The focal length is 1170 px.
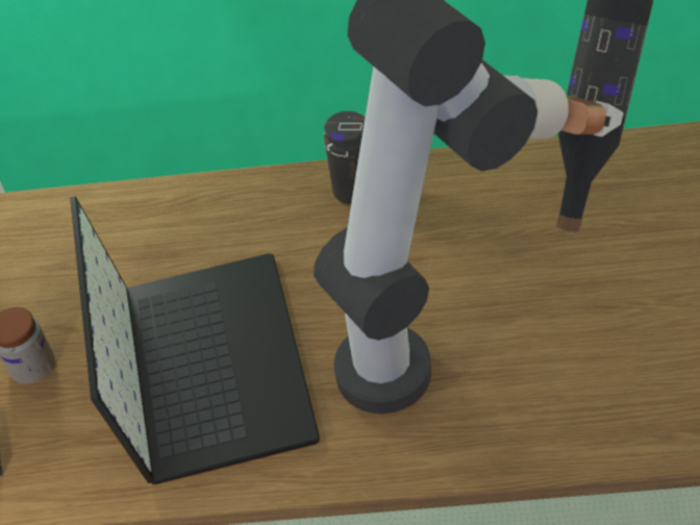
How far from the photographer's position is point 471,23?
1.121 m

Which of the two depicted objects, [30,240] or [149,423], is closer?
[149,423]

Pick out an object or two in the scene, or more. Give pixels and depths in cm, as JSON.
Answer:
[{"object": "jar", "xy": [21, 345], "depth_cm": 151.4}, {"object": "bottle", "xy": [604, 83], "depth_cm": 139.1}]

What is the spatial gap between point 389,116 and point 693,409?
1.858 feet

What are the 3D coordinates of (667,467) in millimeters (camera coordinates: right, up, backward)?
(376, -243, -1401)

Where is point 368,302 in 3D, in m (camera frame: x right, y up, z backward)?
(0.020, -0.045, -1.317)

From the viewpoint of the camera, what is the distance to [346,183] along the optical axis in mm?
1685

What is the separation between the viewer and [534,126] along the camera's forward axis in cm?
125.4

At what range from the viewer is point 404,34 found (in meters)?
1.114

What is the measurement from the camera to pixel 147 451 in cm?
145.8

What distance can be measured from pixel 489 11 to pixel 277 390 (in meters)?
0.805

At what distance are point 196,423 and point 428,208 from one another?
1.543 ft

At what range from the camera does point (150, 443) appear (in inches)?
58.29

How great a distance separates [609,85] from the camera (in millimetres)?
1391

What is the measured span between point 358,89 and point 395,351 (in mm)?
768

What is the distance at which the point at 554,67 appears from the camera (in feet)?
6.764

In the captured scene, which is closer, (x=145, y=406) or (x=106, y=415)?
(x=106, y=415)
